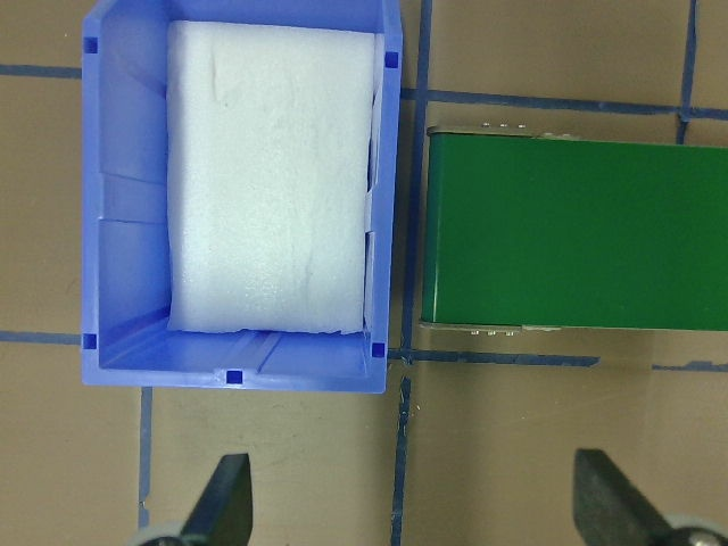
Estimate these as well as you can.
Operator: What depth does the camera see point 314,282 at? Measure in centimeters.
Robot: 45.4 cm.
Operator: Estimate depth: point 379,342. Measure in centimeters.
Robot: About 35.6 cm.
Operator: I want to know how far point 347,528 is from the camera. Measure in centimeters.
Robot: Depth: 51.2 cm.
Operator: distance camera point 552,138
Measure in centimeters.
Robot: Point 552,138 sits about 41.4 cm away.
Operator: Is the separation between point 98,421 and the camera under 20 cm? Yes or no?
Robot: No.
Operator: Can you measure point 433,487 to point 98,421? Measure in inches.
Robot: ~12.8 in
